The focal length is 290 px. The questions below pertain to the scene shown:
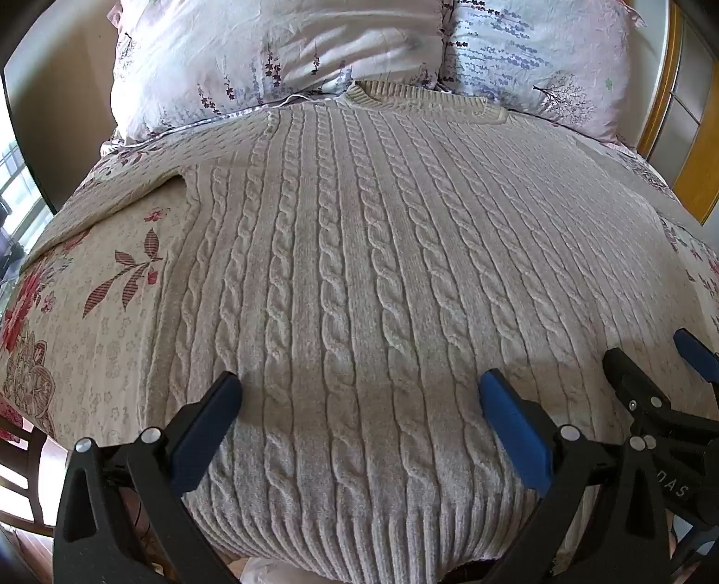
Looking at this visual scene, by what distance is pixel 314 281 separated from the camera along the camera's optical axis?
5.49 inches

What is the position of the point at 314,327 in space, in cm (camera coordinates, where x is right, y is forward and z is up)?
(-2.0, 12.5, -1.6)

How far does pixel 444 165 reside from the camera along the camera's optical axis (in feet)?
0.69

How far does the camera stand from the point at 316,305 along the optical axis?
0.430ft

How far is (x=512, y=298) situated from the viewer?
0.13 meters

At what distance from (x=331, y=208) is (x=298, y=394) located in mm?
114

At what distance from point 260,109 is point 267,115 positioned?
0.06 m

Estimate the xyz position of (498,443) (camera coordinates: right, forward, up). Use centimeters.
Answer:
(5.6, 9.2, -6.0)

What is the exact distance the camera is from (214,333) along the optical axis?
122mm

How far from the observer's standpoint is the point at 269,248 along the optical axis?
15.2 cm

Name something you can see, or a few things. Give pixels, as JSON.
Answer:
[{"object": "floral bedspread", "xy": [85, 291]}, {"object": "beige cable-knit sweater", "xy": [354, 254]}, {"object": "wooden chair", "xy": [21, 462]}]

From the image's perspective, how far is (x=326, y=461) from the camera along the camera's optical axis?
0.09 m

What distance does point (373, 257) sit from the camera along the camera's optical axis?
14.9 cm

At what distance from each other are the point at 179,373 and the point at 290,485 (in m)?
0.07

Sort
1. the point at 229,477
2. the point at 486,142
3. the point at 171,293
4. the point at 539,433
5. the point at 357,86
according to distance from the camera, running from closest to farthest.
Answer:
the point at 539,433, the point at 229,477, the point at 171,293, the point at 486,142, the point at 357,86

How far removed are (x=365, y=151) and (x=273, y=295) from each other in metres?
0.16

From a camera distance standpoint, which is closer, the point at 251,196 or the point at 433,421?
the point at 433,421
